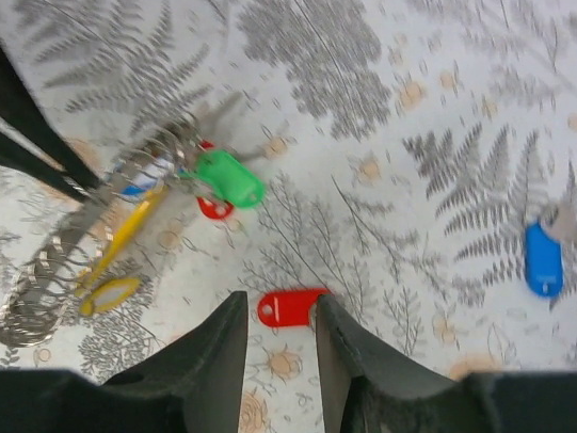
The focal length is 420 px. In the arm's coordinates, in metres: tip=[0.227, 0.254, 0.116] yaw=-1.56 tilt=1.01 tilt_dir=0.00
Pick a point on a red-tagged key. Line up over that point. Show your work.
Red-tagged key: at (281, 308)
Where the gripper would land: (281, 303)
Offset right in the image ≈ 0.000 m
Offset up in the image ≈ -0.003 m
Image right, in the arm's axes = (cos(yaw), sin(yaw)) = (cos(-1.56), sin(-1.56)) = (0.011, -1.000)
Image up, in the arm's axes = (-sin(yaw), cos(yaw)) = (1.000, 0.011)
Move = offset right × image right + offset up × image up = 0.000 × (0.011, -1.000) + (-0.003) × (1.000, 0.011) = (-0.003, 0.000) m
Goal = tip + move = (0.227, 0.254) + (-0.003, 0.000) = (0.224, 0.254) m
Distance to move = √((-0.003)² + 0.000²) = 0.003 m
Lined up already (within 0.02 m)? 0.003 < 0.02, so yes
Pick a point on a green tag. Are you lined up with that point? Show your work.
Green tag: at (235, 186)
Where the gripper would land: (281, 303)
Offset right in the image ≈ -0.027 m
Offset up in the image ≈ 0.069 m
Image right, in the arm's axes = (cos(yaw), sin(yaw)) = (cos(-1.56), sin(-1.56)) = (0.011, -1.000)
Image up, in the arm's axes = (-sin(yaw), cos(yaw)) = (1.000, 0.011)
Move = offset right × image right + offset up × image up = -0.027 × (0.011, -1.000) + 0.069 × (1.000, 0.011) = (0.069, 0.028) m
Goal = tip + move = (0.227, 0.254) + (0.069, 0.028) = (0.296, 0.282) m
Distance to move = √(0.069² + 0.028²) = 0.074 m
Lined up (within 0.02 m)? 0.074 ≥ 0.02, so no
